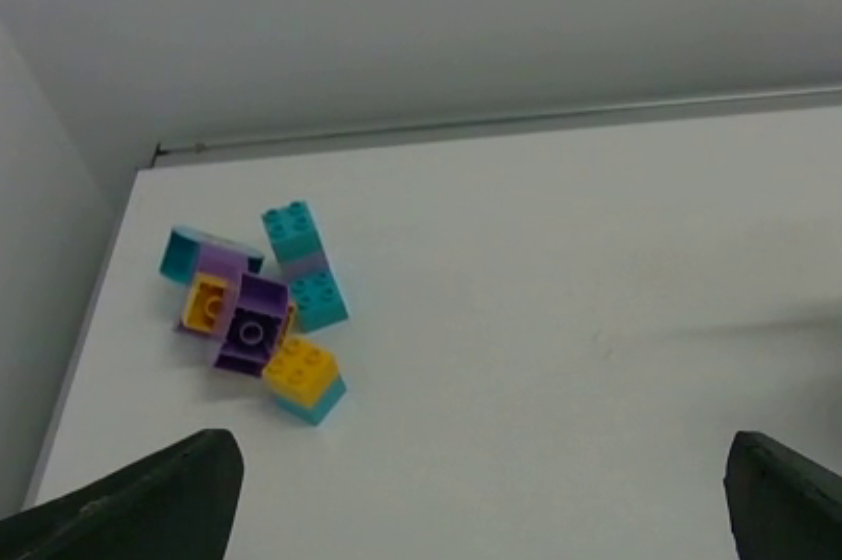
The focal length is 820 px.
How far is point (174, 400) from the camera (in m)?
0.521
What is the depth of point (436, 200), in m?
0.619
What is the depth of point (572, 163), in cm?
63.3
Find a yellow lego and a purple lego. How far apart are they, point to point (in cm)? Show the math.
Yellow lego: at (303, 369), depth ~ 48.0 cm
Purple lego: at (251, 317), depth ~ 48.4 cm
Gap across the image ~ 4.5 cm
Depth gap = 48.4 - 48.0 = 0.4 cm
Total distance = sqrt(gap across the image**2 + depth gap**2) = sqrt(4.5**2 + 0.4**2) = 4.5 cm
